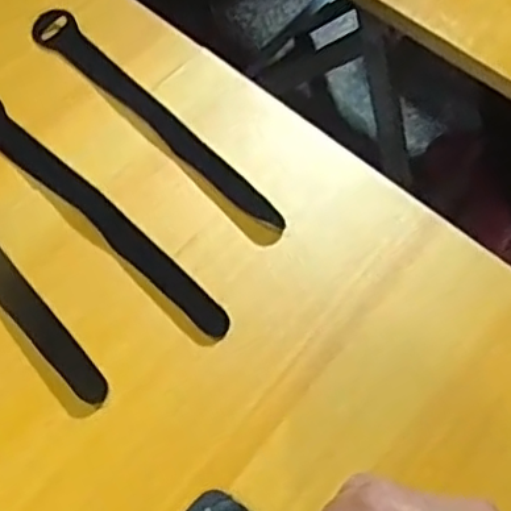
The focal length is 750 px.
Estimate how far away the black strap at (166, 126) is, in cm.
43.2
